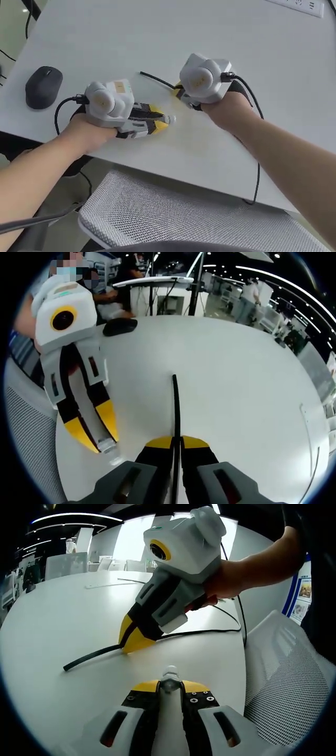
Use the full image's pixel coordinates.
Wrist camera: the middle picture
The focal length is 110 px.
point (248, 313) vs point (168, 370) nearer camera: point (168, 370)
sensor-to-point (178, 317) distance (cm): 34
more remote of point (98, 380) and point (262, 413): point (262, 413)
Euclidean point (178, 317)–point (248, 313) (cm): 319
